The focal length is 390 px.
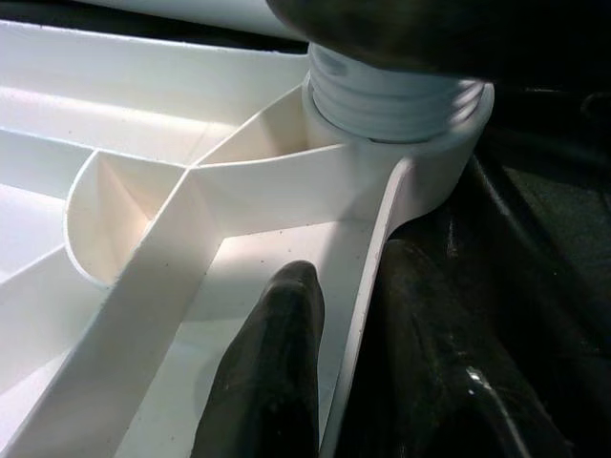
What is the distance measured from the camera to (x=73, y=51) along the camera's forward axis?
0.158m

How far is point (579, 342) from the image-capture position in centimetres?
9.1

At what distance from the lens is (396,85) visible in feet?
0.266

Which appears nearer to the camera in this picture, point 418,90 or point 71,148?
point 418,90

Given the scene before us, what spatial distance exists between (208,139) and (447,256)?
11.0cm

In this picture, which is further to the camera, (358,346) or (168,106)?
(168,106)

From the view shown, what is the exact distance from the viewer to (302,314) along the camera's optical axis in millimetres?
72

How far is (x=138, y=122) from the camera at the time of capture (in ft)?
0.573

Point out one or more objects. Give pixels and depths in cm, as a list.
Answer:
- threaded corner socket (401,115): 8.8 cm

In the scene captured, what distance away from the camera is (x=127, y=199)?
12.4 cm

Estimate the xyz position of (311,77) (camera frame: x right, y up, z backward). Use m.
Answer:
(0.001, 0.038, -0.097)

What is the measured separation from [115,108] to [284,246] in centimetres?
10.6

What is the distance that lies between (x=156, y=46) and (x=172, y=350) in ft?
0.344

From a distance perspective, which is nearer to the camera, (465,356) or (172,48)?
(465,356)

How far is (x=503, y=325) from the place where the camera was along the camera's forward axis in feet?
0.315

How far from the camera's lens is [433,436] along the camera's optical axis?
5.5 cm

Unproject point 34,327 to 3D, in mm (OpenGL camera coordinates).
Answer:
(-72, -26, -104)

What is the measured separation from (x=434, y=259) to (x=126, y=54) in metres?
0.134
